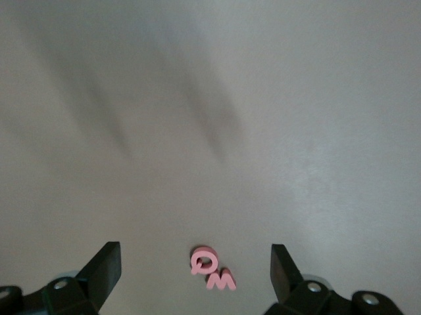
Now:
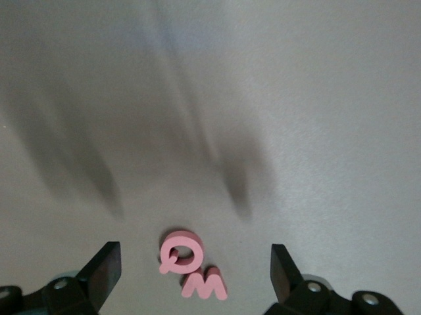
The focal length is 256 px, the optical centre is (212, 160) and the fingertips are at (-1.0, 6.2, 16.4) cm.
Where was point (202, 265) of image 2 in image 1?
[218, 268]
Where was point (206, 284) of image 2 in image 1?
[221, 280]
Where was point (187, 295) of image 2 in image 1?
[210, 288]
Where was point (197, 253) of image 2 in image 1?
[214, 260]
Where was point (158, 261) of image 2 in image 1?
[190, 267]
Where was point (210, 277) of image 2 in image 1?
[223, 275]
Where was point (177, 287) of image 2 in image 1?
[203, 283]
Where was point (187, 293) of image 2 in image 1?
[210, 286]
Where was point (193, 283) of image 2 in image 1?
[213, 280]
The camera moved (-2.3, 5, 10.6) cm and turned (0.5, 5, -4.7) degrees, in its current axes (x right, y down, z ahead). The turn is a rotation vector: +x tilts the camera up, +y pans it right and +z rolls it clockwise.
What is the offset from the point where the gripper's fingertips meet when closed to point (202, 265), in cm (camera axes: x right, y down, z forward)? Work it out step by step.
Match in image 1: (218, 268)
Lens distortion: small, but the shift is too small to rely on once the turn is undone
Depth ≈ 19.6 cm
Right of the camera ≈ -0.8 cm
Down from the camera ≈ 8.2 cm
From the fingertips = (right, down, depth) − fingertips = (-0.8, 8.2, 19.6) − (-1.0, 6.2, 16.4) = (0.2, 2.0, 3.2) cm
Between the fingers? no
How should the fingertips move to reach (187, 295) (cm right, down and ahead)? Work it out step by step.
Match in image 1: (210, 288)
Lens distortion: small, but the shift is too small to rely on once the turn is undone
Depth ≈ 19.5 cm
Right of the camera ≈ -2.0 cm
Down from the camera ≈ 10.4 cm
From the fingertips = (right, down, depth) − fingertips = (-2.0, 10.4, 19.5) − (-1.0, 6.2, 16.4) = (-1.0, 4.2, 3.1) cm
Between the fingers? no
